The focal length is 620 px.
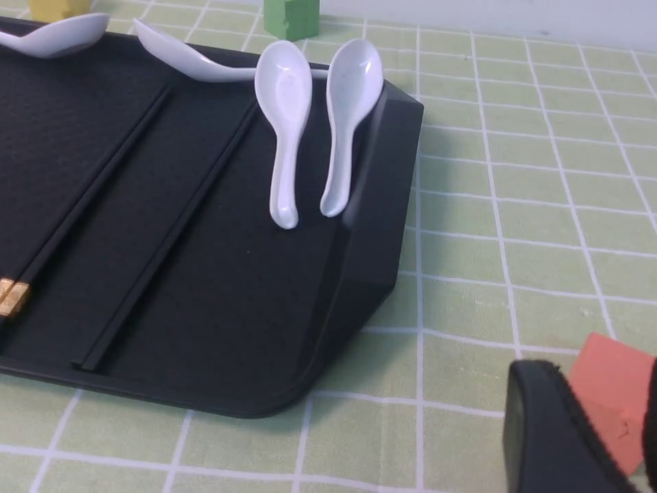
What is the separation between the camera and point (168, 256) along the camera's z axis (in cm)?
32.2

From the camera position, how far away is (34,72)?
46.3cm

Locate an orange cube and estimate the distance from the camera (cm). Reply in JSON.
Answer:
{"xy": [614, 404], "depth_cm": 22.8}

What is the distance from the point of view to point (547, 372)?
100 mm

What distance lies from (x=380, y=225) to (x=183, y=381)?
4.71 inches

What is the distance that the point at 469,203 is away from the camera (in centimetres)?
37.0

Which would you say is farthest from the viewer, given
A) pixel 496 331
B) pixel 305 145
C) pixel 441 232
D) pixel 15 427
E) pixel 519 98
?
pixel 519 98

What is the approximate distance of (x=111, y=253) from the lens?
323 mm

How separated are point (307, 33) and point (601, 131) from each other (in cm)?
25.2

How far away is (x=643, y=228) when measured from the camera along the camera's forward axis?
0.36m

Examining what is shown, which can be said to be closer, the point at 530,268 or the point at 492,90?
the point at 530,268

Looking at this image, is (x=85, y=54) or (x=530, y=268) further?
(x=85, y=54)

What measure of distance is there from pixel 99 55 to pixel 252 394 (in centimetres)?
33.6

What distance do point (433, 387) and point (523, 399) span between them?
0.18 metres

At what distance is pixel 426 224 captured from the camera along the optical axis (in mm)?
353

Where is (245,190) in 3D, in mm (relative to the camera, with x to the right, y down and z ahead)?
(-49, -33, 367)

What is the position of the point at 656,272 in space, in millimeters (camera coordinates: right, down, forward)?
(177, 14, 329)

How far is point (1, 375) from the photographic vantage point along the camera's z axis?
27.2 centimetres
